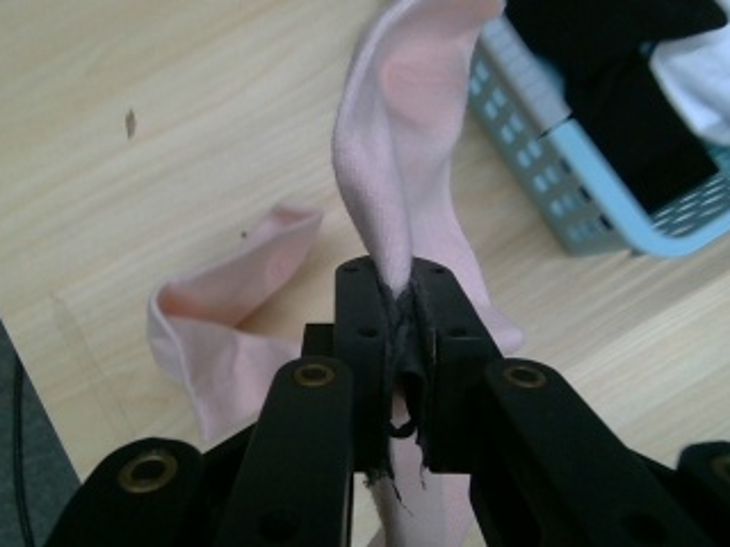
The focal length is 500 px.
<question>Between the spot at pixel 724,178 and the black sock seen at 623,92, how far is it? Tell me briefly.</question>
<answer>Around 2.6 inches.</answer>
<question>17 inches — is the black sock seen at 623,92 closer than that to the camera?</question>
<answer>Yes.</answer>
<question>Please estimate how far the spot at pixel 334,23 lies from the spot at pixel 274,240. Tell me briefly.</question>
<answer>Roughly 5.7 inches in a straight line.</answer>
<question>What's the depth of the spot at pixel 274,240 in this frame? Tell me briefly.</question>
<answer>Estimated at 8.5 inches.</answer>
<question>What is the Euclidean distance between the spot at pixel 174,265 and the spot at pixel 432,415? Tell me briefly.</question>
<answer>Around 8.5 inches, point to point.</answer>
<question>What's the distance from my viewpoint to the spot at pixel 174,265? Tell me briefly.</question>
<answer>Depth: 10.4 inches.</answer>
